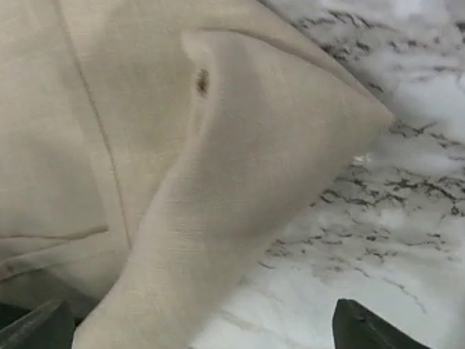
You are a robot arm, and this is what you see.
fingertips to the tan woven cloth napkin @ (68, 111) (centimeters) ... 12
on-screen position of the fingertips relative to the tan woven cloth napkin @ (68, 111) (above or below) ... below
